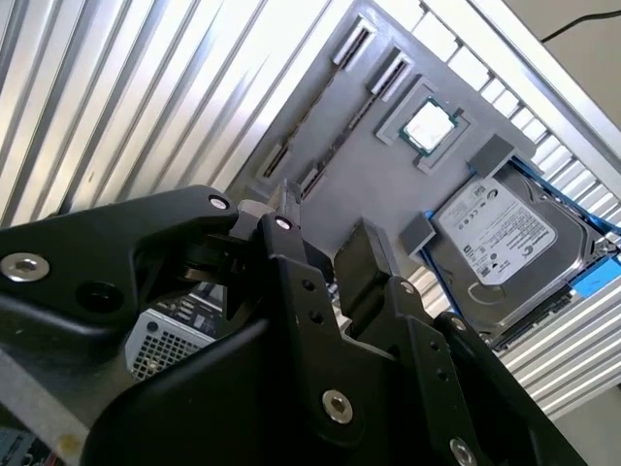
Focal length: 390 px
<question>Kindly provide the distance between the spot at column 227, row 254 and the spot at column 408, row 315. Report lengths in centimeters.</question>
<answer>Somewhere around 5.2 cm.</answer>
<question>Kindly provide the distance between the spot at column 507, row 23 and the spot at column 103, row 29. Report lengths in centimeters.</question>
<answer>Somewhere around 31.1 cm.</answer>
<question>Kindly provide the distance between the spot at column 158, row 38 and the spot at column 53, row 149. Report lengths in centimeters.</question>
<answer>Somewhere around 14.1 cm.</answer>
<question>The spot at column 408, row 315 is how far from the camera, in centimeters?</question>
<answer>I'd say 10.5 cm.</answer>
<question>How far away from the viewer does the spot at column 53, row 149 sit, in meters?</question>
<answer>Maybe 0.336 m.</answer>
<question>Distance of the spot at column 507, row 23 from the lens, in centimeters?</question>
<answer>Around 29.4 cm.</answer>
